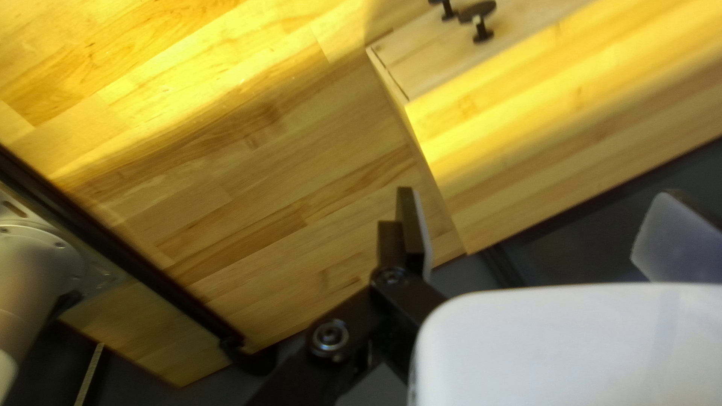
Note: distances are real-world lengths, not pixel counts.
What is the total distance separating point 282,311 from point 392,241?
1.942 ft

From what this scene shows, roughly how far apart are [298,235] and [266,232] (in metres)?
0.05

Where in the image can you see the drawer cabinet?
(563,101)

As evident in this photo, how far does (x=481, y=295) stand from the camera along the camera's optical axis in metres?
0.08

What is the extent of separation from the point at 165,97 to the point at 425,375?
454 mm

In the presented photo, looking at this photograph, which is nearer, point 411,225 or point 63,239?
point 411,225

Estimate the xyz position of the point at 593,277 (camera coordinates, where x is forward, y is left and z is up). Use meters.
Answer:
(0.576, -0.337, -0.100)

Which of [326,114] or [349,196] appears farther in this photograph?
[349,196]

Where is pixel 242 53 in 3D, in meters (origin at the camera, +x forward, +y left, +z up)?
(0.424, 0.126, 0.164)

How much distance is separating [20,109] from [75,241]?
176 mm

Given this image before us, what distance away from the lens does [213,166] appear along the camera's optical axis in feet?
1.62

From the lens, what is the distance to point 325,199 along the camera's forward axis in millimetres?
557

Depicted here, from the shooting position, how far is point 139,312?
60.5 cm

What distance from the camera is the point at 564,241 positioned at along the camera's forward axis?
0.63 m

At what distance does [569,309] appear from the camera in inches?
2.88

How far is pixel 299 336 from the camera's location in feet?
2.35

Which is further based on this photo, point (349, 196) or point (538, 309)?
point (349, 196)

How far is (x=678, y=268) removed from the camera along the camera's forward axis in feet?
0.41
